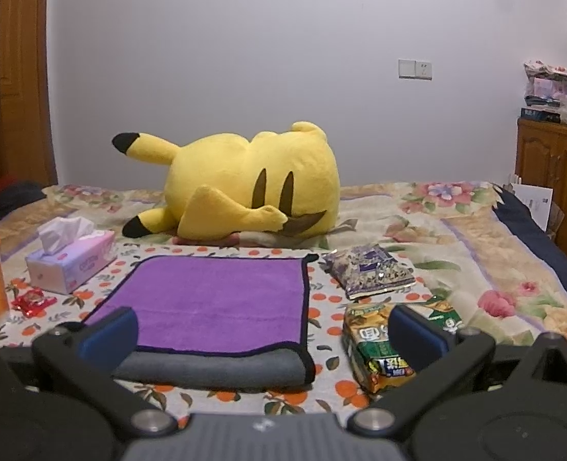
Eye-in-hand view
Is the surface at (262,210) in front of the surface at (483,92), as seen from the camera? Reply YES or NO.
YES
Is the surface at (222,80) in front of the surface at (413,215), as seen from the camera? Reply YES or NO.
NO
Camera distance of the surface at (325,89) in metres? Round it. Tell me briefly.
About 1.7m.
